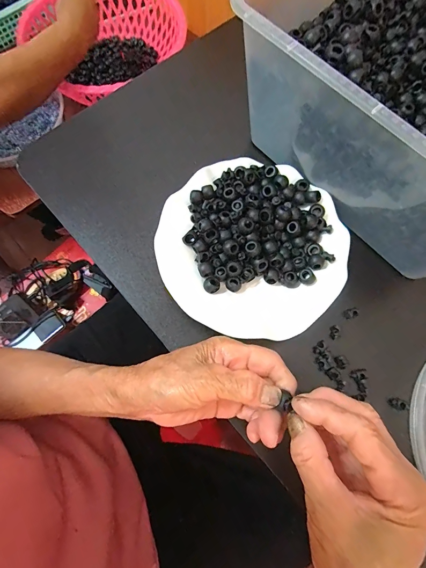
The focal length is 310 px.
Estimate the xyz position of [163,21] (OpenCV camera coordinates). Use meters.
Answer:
(-0.103, -0.543, 0.635)

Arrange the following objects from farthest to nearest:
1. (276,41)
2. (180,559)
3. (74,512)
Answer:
(180,559) > (74,512) > (276,41)

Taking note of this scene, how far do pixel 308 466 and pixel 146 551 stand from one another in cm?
27.8

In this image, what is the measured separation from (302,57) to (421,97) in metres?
0.190

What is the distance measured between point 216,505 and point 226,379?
1.173 feet

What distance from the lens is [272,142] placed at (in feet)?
1.085

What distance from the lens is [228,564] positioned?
414 millimetres

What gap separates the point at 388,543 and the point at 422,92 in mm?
390

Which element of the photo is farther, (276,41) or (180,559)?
(180,559)

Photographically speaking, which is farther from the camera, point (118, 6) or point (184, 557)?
point (118, 6)

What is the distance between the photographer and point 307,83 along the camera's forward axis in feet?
0.774

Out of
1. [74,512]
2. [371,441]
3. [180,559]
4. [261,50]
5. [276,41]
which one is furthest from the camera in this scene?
[180,559]

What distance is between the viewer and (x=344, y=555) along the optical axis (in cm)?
16.3

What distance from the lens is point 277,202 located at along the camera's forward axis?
0.304 m

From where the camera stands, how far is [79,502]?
289 mm

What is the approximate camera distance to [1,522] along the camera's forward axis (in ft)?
0.670

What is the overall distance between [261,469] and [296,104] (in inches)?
19.22

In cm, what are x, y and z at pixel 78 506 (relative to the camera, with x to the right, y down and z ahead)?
(-12.5, 20.7, 28.5)

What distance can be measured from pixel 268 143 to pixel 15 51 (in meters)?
0.413

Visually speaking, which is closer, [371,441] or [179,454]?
[371,441]

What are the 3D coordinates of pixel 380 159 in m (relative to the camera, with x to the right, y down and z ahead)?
(0.128, -0.095, 0.235)

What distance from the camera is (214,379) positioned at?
0.707 feet

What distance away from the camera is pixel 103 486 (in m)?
0.320
